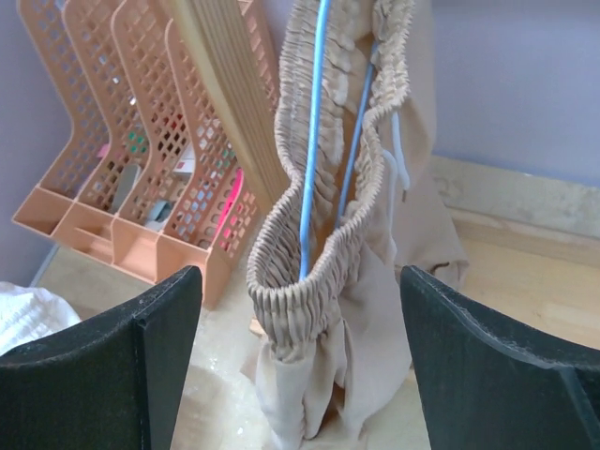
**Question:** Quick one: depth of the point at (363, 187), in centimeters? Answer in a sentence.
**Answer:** From the viewpoint of this photo, the point at (363, 187) is 22.7 cm away.

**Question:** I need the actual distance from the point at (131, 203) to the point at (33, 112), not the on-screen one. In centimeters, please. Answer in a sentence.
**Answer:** The estimated distance from the point at (33, 112) to the point at (131, 203) is 22.2 cm.

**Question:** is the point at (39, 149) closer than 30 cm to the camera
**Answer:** no

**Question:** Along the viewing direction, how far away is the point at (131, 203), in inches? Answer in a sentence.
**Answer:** In this image, the depth of the point at (131, 203) is roughly 24.3 in.

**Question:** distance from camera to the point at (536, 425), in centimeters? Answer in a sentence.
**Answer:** The distance between the lens and the point at (536, 425) is 6.3 cm.

